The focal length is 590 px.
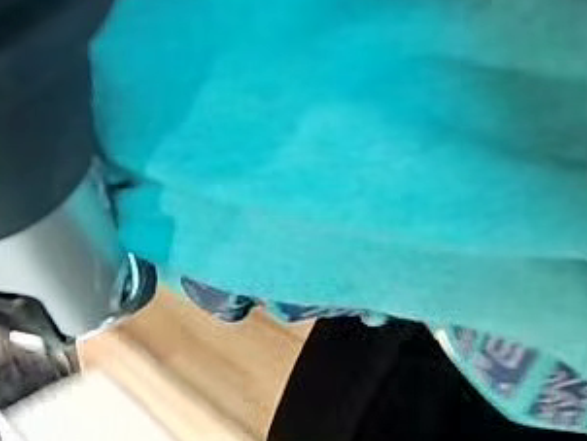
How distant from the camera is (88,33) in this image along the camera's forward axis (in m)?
0.09

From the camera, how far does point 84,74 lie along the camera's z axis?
0.10m

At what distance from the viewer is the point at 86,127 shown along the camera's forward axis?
0.11 meters

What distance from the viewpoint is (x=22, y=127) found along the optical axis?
0.305 ft

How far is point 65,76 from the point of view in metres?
0.09

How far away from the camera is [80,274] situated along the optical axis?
0.14 metres

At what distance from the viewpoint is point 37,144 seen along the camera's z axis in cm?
9.9
